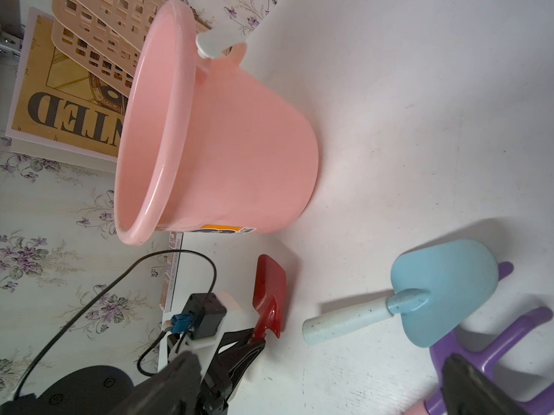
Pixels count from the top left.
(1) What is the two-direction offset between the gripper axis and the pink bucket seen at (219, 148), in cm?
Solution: Move 8.4 centimetres left and 4.5 centimetres up.
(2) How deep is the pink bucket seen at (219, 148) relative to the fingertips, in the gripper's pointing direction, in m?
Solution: Close to 0.155 metres.
